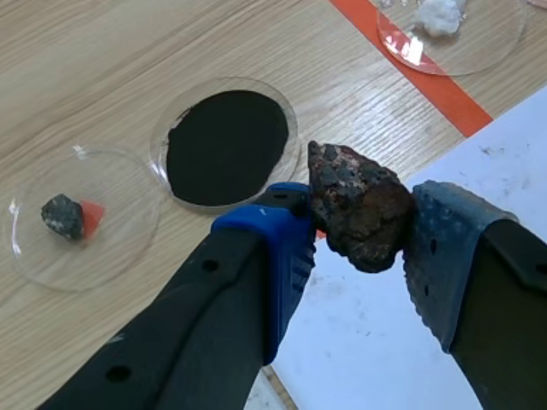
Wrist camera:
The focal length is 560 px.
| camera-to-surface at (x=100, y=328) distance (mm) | 299 |
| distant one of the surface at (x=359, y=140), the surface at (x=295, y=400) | surface at (x=359, y=140) |
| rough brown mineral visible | True |
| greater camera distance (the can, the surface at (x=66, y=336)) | Not found |
